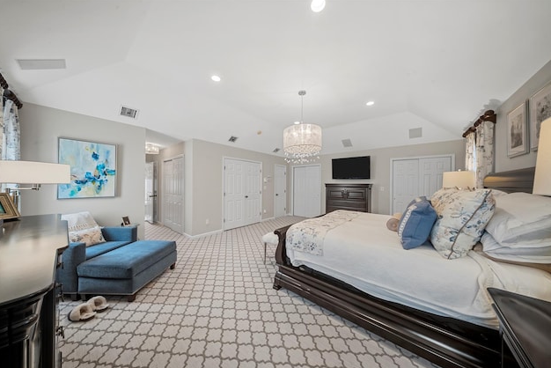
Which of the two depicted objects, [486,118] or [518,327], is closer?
[518,327]

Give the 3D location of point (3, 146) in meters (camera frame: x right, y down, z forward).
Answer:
(-2.89, -0.40, 1.97)

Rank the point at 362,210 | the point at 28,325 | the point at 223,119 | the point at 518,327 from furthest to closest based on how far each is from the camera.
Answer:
1. the point at 362,210
2. the point at 223,119
3. the point at 518,327
4. the point at 28,325

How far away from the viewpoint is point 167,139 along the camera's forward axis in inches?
169

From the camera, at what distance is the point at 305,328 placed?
1.62m

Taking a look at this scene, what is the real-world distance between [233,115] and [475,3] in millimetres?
3487

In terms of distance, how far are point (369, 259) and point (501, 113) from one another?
265 cm

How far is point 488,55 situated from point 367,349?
2.76 metres

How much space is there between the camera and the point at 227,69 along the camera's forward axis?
2415 mm

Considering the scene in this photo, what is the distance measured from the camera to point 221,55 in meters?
2.12

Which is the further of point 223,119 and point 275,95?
point 223,119

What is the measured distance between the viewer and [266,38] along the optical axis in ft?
6.05

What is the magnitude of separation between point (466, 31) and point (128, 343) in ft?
12.1

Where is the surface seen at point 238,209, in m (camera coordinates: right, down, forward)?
(-1.03, 0.69, 5.19)

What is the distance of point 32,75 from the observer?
205cm

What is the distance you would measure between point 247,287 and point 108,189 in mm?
2844

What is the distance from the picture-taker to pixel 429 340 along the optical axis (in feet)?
4.22

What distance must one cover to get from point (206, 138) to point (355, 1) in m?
3.63

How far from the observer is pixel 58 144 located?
8.67 ft

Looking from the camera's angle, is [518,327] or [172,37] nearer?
[518,327]

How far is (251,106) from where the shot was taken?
355 centimetres

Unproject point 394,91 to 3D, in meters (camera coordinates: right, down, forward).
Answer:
(1.85, -1.45, 2.88)

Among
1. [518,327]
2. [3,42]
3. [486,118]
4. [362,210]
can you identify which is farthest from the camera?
[362,210]
